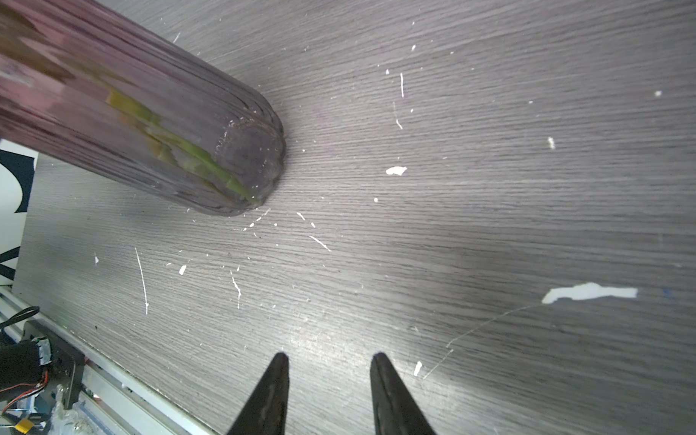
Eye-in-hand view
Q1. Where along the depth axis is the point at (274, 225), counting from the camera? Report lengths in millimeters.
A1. approximately 210 mm

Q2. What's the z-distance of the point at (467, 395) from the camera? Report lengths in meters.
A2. approximately 0.142 m

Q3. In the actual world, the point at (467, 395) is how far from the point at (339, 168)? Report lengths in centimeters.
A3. approximately 15.2 cm

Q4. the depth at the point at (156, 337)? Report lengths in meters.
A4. approximately 0.255 m

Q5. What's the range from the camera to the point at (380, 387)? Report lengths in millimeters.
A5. approximately 77 mm

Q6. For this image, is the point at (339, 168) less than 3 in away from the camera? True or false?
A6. false

